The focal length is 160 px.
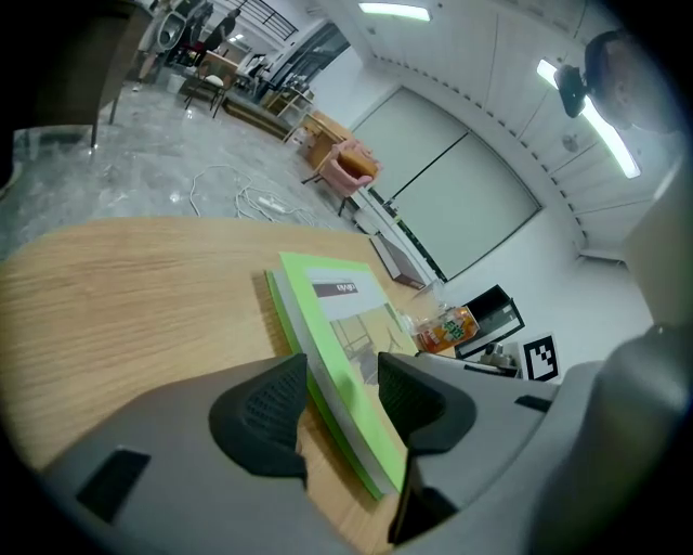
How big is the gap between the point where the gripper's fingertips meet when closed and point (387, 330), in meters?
0.11

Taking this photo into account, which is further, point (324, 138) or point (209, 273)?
point (324, 138)

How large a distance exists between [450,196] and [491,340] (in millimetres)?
2361

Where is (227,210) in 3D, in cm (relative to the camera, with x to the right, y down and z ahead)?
(-65.2, -35.3, 77.0)

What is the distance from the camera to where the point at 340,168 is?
5.849 feet

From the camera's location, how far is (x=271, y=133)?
2563mm

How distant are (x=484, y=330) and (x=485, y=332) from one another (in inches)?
1.34

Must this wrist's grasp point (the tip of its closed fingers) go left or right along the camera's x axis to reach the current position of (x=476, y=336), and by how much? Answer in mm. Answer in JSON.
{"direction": "right", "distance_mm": 1720}

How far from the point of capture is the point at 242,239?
15.9cm

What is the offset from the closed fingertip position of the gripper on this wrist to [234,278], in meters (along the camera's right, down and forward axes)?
(-0.108, -0.049, 0.023)

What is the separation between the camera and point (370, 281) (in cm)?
25.0

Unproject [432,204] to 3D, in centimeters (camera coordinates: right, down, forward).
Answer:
(157.4, -124.1, 258.4)

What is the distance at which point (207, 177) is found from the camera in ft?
2.55

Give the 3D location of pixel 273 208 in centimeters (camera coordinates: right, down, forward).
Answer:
(-51.2, -47.0, 108.1)

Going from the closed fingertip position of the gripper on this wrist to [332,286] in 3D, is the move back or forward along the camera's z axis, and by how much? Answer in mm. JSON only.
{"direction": "forward", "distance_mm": 79}

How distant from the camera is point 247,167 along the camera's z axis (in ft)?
3.87

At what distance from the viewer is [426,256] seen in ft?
9.11

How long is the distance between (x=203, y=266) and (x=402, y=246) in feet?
9.78

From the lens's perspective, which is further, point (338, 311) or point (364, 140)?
point (364, 140)

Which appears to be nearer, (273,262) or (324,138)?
(273,262)

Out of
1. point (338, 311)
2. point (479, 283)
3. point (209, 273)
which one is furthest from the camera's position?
point (479, 283)

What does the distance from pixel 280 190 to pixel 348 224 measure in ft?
3.29

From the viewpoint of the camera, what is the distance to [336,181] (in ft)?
6.09

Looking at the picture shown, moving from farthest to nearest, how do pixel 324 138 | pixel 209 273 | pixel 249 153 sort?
pixel 324 138
pixel 249 153
pixel 209 273

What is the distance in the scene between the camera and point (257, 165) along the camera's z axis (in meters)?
1.33

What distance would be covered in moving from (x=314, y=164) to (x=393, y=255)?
347.8 cm

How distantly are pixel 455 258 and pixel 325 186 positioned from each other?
254.4cm
